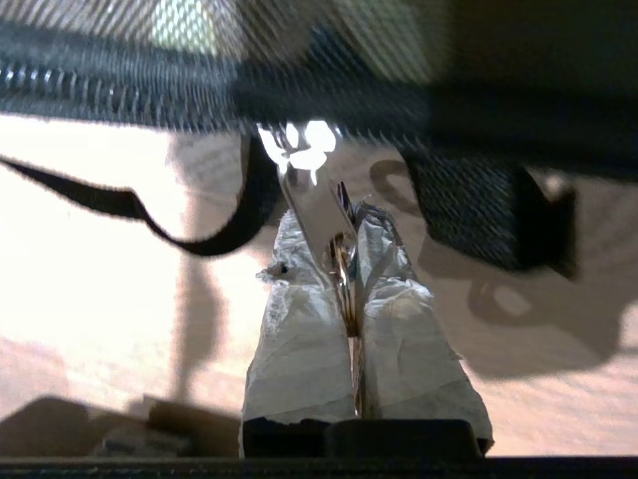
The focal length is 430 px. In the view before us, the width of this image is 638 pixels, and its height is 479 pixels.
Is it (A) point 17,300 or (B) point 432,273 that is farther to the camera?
(A) point 17,300

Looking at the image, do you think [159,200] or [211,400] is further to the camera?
[211,400]

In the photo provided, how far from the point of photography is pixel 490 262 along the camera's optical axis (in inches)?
9.54

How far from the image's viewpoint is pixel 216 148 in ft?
0.805

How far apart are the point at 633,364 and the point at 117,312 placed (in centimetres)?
33.6

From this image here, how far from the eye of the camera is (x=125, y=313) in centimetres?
30.8

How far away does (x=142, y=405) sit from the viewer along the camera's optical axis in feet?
1.127

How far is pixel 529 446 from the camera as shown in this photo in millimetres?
297

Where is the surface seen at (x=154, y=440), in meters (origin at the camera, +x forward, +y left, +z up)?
(0.310, 0.120, -0.147)

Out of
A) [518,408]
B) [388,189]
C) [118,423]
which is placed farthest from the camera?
[118,423]

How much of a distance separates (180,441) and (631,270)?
0.309 metres

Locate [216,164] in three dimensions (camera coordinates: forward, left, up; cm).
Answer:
(25.0, 6.0, 4.4)

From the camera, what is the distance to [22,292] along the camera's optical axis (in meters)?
0.317

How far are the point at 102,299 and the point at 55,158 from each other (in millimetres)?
104

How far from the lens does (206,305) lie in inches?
11.53

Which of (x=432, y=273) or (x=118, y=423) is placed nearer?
(x=432, y=273)

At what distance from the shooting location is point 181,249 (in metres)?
0.278

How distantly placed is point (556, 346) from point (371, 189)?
0.149 metres

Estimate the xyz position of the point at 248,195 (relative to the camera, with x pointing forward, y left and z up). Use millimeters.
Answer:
(253, 41, 26)

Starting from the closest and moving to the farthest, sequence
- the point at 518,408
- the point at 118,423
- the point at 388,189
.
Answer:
the point at 388,189 < the point at 518,408 < the point at 118,423

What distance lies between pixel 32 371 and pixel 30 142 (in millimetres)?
201

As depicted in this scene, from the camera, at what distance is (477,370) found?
0.917ft
